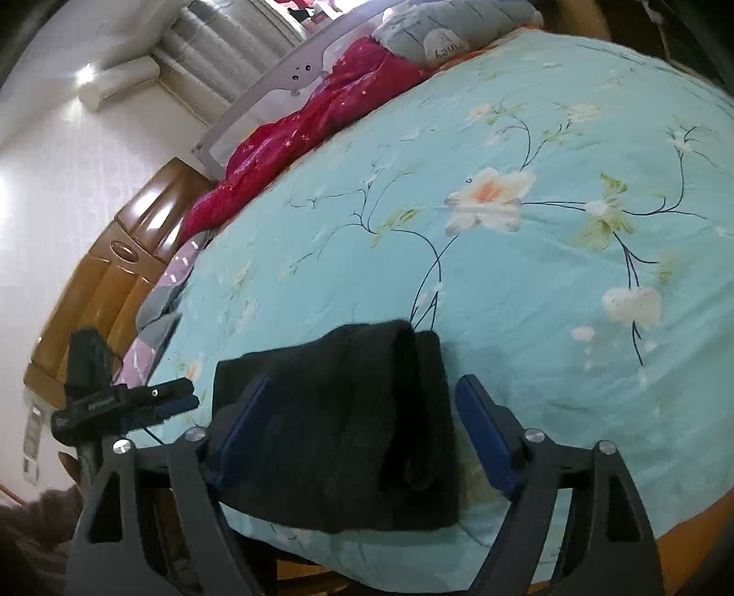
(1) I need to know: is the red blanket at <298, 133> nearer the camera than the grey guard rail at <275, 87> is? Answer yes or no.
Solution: yes
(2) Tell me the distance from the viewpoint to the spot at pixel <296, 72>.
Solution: 122.2 centimetres
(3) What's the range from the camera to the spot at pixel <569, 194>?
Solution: 17.7 centimetres
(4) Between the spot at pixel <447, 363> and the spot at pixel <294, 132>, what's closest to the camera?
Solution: the spot at pixel <447, 363>
